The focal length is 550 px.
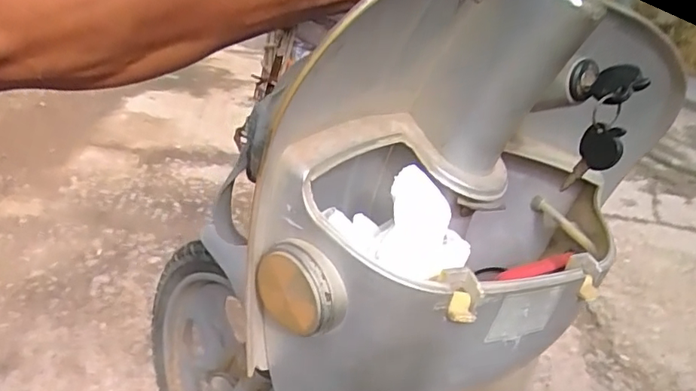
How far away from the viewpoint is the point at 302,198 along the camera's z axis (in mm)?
316

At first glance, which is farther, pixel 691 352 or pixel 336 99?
pixel 691 352

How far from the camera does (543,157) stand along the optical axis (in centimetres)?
47.1

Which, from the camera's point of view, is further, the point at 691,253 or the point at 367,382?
the point at 691,253

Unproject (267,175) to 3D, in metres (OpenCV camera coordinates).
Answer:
(-0.046, -0.012, 0.311)

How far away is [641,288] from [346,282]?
158.4 centimetres

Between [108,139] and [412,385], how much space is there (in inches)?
90.50

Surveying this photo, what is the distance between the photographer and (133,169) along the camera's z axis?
83.71 inches

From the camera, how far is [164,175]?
2.058 metres

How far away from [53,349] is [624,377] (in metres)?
1.256

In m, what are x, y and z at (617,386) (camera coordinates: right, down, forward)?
(0.606, 0.431, 1.239)

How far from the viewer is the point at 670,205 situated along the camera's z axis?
7.951ft

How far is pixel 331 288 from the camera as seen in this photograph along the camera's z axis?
1.020ft

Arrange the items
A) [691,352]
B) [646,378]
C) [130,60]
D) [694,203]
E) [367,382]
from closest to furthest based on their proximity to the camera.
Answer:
[130,60]
[367,382]
[646,378]
[691,352]
[694,203]

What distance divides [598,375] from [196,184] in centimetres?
140.7

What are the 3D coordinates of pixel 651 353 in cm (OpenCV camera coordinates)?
(73.7, 38.4, 133.6)

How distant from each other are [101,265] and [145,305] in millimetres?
254

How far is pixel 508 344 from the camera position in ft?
1.220

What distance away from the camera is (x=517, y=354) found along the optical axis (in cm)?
39.2

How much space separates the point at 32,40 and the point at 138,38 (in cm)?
5.5

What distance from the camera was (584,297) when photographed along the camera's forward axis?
15.62 inches

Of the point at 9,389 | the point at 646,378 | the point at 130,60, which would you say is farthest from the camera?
the point at 646,378
